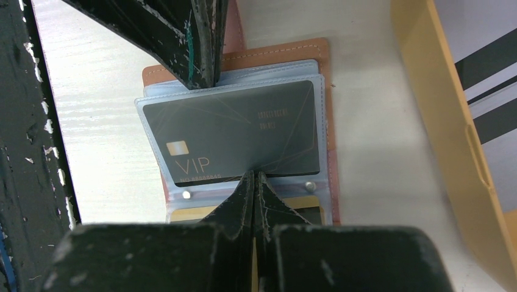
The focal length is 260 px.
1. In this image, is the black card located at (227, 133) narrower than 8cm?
Yes
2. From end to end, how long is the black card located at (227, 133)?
8.7cm
